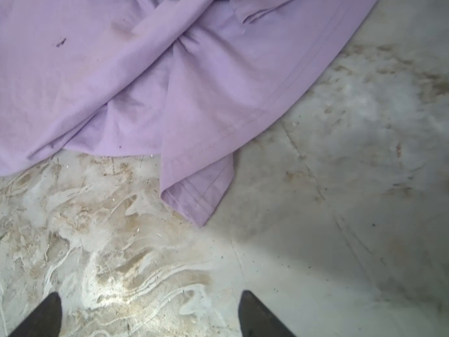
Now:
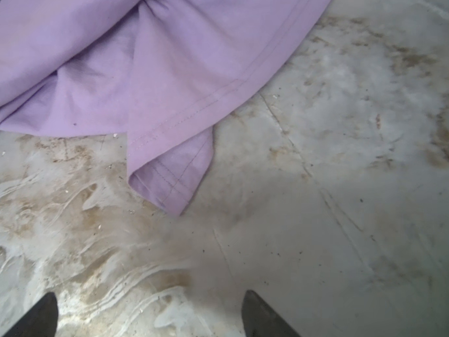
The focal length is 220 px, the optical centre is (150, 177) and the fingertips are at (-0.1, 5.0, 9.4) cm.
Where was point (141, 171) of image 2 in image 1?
[171, 188]
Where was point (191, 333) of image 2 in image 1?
[209, 323]
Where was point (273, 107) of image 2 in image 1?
[291, 134]
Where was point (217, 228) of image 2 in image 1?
[235, 239]
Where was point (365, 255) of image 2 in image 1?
[373, 275]
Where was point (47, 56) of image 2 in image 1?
[100, 94]
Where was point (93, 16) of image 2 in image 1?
[135, 60]
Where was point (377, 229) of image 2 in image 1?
[388, 253]
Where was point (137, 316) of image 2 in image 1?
[166, 304]
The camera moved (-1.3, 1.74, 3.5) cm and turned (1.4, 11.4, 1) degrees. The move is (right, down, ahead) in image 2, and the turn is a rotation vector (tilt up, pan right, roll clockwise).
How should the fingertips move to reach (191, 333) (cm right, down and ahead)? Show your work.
In image 1: (209, 323)
Lens distortion: small
With the camera's turn undone = (209, 323) rotated by (-1.4, -11.4, -1) degrees = (167, 325)
Shift in x = 167 - 191 = -24 px
Pixels from centre = 167 - 150 = 17 px
Depth = (focal length × move right - pixels from centre × move ahead) / shift = (220 × (-1.3) - 17 × 3.5) / (-24) = (-286 - 59.5) / (-24) = -345.5 / (-24) = 14.4 cm
Right of the camera ≈ 2.7 cm
Down from the camera ≈ 9.6 cm
Offset = (right, down, depth) - fingertips = (2.7, 9.6, 14.4) - (-0.1, 5.0, 9.4) = (2.8, 4.6, 5.0) cm
Is that point where the fingertips would close? no
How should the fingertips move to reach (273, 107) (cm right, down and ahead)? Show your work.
In image 1: (291, 134)
Lens distortion: small
With the camera's turn undone = (291, 134) rotated by (-1.4, -11.4, -1) degrees = (235, 142)
Shift in x = 235 - 273 = -38 px
Pixels from centre = 235 - 150 = 85 px
Depth = (focal length × move right - pixels from centre × move ahead) / shift = (220 × (-1.3) - 85 × 3.5) / (-38) = (-286 - 297.5) / (-38) = -583.5 / (-38) = 15.4 cm
Right of the camera ≈ 8.6 cm
Down from the camera ≈ -4.6 cm
Offset = (right, down, depth) - fingertips = (8.6, -4.6, 15.4) - (-0.1, 5.0, 9.4) = (8.7, -9.6, 6.0) cm
Is that point where the fingertips would close? no
